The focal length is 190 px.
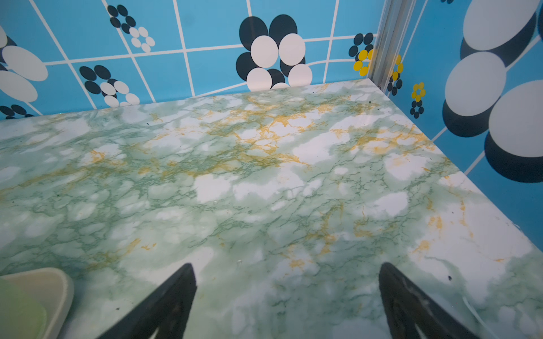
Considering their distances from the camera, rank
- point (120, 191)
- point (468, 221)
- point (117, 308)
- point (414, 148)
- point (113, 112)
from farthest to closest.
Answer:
point (113, 112), point (414, 148), point (120, 191), point (468, 221), point (117, 308)

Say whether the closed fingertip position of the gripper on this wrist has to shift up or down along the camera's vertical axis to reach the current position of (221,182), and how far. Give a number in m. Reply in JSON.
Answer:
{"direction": "up", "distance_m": 0.029}

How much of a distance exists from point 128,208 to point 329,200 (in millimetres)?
229

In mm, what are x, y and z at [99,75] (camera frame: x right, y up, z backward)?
(-363, 161, -368)

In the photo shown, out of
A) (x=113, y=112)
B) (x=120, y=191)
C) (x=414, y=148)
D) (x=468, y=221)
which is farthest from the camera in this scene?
(x=113, y=112)

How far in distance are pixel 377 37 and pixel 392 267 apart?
448 millimetres

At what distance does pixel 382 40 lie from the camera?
392mm

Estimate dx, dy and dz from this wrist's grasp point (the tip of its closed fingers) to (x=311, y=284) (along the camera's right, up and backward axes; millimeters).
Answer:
(22, -45, -67)

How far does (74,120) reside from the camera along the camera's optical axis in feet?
1.109

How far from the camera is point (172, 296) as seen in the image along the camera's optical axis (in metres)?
0.075

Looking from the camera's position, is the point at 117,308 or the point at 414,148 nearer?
the point at 117,308

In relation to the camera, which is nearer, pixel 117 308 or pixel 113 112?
pixel 117 308

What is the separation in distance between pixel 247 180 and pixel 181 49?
11.76 inches

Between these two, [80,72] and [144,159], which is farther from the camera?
[80,72]

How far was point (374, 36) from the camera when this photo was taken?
395mm

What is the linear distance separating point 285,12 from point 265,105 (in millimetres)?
164

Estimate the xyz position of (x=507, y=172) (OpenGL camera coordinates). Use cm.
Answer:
(27.4, -1.0, -23.5)

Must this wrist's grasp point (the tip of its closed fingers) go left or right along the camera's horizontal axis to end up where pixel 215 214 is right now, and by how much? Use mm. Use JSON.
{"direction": "left", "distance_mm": 76}

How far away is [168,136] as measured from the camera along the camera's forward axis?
0.301 metres

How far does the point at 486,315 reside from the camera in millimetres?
143

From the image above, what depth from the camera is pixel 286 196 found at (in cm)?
21.9

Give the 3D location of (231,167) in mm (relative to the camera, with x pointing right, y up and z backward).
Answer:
(-72, -4, -253)

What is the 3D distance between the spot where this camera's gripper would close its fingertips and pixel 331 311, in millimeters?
87

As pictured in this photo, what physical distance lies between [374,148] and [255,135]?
173mm

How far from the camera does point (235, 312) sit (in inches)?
5.91

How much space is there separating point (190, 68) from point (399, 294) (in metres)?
0.454

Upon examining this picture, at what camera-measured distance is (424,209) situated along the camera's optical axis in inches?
7.99
